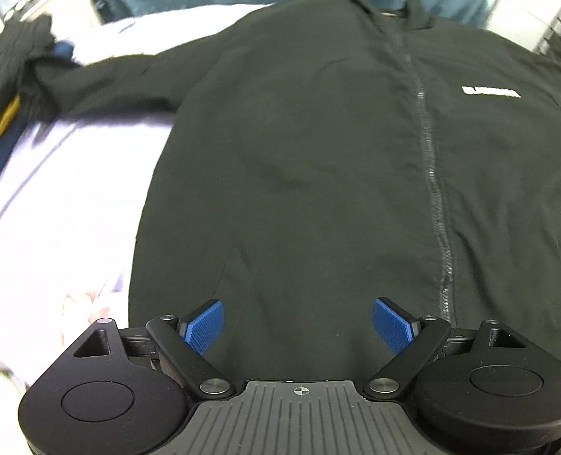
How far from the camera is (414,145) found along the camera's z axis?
0.26 meters

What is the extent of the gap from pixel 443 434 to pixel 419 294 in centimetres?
19.3

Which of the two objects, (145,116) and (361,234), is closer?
(361,234)

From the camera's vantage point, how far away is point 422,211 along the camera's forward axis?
239mm

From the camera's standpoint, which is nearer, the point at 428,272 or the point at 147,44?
the point at 428,272

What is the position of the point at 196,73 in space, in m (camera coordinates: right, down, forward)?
(-0.106, -0.189, 0.305)

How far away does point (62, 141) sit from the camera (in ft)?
1.07

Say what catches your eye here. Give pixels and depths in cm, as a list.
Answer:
- black jacket (307, 145): 27.2 cm

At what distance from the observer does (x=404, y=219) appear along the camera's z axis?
9.38 inches

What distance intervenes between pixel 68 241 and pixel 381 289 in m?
0.34

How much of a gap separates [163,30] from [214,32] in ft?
0.38

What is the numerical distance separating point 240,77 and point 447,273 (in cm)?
29.6

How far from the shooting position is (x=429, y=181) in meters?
0.25

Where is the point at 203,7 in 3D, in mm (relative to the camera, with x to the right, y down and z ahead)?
(-155, -419, 409)

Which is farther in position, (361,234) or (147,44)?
(147,44)

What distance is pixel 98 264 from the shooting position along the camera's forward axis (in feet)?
0.83

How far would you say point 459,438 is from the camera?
3.7 centimetres

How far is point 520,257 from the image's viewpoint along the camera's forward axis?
0.20 meters
